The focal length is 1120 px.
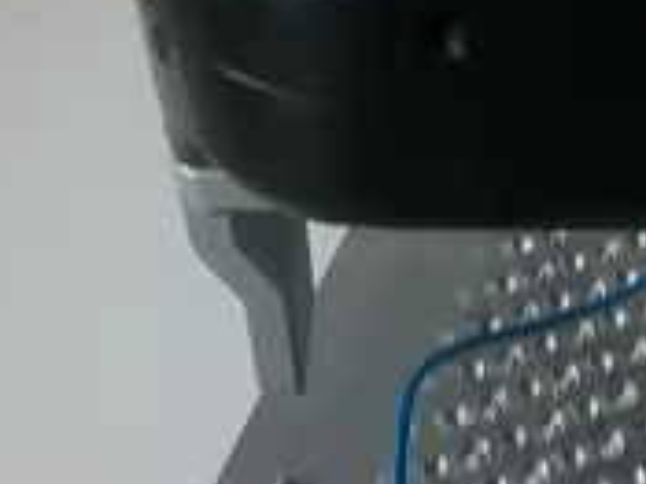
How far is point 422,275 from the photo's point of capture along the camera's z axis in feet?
1.307

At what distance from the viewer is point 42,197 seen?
425mm

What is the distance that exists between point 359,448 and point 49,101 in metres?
0.201

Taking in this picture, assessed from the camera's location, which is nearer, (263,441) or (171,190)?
(263,441)

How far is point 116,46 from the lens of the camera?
0.483m

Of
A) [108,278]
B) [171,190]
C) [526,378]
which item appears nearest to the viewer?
[526,378]

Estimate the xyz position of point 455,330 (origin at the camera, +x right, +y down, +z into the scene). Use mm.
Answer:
(46, 30, 382)

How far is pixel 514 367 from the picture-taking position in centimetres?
37.6

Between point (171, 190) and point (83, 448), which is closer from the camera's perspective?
point (83, 448)

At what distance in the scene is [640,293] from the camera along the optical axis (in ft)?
1.291

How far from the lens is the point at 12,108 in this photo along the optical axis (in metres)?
0.455

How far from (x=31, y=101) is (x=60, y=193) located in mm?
53

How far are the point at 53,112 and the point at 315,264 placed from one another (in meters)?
0.128

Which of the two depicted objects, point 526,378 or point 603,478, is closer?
point 603,478

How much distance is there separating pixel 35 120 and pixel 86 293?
91 millimetres

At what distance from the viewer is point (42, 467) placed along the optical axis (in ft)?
1.148

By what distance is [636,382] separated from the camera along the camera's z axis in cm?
36.8

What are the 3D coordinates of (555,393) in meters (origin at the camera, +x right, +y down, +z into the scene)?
(0.077, 0.050, 0.365)

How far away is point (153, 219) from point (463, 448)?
145 millimetres

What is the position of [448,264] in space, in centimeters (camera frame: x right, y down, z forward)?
(4.5, 0.8, 40.2)

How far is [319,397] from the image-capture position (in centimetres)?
36.3

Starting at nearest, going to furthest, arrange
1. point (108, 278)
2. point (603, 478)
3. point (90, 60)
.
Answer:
1. point (603, 478)
2. point (108, 278)
3. point (90, 60)

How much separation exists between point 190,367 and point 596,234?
157mm
